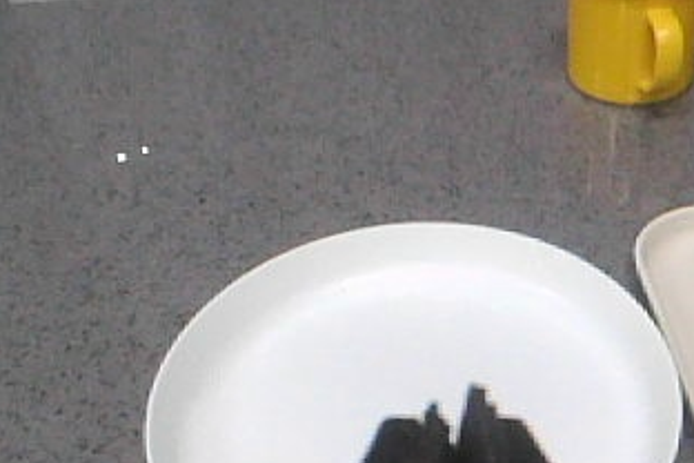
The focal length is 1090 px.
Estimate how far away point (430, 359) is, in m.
0.42
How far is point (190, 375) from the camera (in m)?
0.40
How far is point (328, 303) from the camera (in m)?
0.44
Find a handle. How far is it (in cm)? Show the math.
Position in the image: (666, 27)
Opposite edges: (659, 89), (667, 9)
Apparent size = √((667 − 659)² + (89 − 9)²) = 80 px
True size ≈ 3.8 cm
Depth = focal length × true size ÷ apparent size = 1090 × 3.8 ÷ 80 = 51.8 cm
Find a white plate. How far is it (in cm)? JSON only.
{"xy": [359, 328], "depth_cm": 43.6}
